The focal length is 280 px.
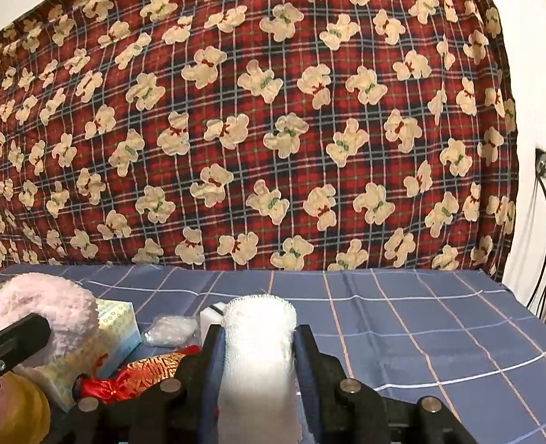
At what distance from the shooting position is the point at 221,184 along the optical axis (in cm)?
45.5

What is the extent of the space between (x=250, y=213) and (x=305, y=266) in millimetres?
138

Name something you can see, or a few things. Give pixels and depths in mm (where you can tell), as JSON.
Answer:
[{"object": "upright white gauze roll", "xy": [257, 378], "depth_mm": 93}, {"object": "blue checked table", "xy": [433, 348], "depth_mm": 248}, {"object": "red-and-gold brocade pouch", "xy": [137, 372]}, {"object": "round amber lid", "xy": [12, 428]}]

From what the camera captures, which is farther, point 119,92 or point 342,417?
point 119,92

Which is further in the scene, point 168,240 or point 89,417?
point 168,240

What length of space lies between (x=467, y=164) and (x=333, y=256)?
330mm

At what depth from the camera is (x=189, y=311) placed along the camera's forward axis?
0.337 meters

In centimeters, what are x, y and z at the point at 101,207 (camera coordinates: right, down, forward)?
(-32.8, -3.9, 45.8)

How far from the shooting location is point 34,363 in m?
0.090

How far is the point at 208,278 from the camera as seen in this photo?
443 mm

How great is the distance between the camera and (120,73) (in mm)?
398

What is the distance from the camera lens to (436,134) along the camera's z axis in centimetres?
42.2

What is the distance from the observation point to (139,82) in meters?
0.401

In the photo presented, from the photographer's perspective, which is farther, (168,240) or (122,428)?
(168,240)

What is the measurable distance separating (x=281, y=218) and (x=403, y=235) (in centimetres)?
22.8

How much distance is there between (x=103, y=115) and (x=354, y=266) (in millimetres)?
543

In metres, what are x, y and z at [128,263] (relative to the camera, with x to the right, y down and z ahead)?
(-0.290, 0.077, 0.497)

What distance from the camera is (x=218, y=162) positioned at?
44.6 cm
